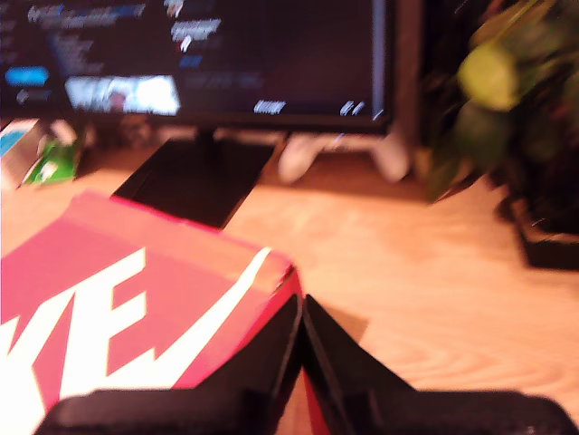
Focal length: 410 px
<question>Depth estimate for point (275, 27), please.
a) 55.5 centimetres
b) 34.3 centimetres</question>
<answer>b)</answer>
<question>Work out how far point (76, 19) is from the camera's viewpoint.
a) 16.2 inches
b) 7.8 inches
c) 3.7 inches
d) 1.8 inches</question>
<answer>a)</answer>
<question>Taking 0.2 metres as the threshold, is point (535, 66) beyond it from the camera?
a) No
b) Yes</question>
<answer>b)</answer>
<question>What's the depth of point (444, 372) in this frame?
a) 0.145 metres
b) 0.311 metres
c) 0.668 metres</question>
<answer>b)</answer>
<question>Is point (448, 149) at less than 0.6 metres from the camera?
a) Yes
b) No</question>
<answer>a)</answer>
